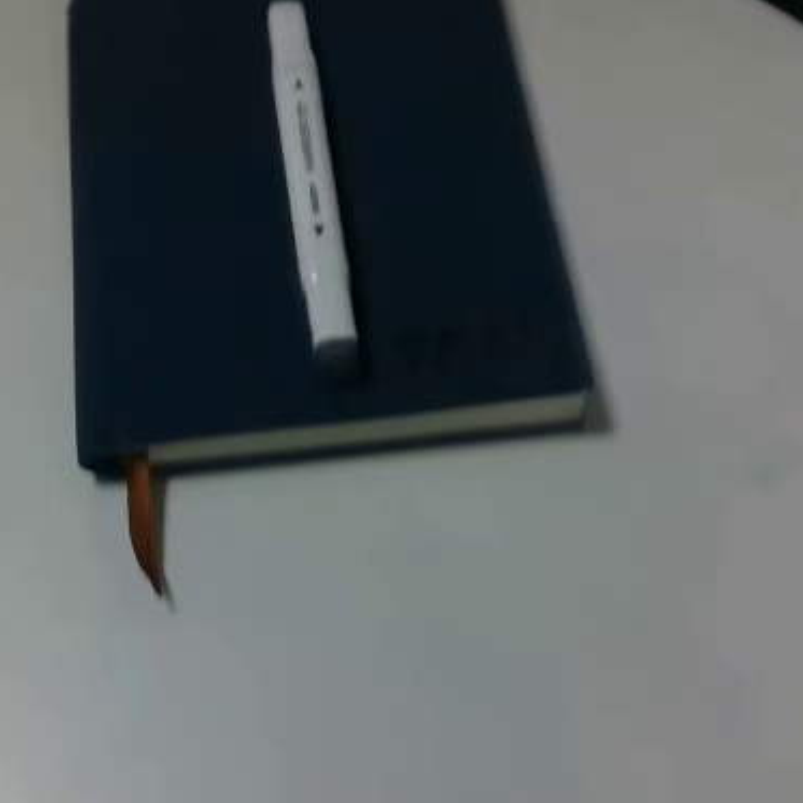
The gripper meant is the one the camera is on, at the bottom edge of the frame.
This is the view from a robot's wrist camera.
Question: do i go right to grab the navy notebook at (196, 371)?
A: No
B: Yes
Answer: A

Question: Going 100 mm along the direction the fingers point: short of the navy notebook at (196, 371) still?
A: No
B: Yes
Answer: B

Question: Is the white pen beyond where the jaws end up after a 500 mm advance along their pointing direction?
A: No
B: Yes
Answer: A

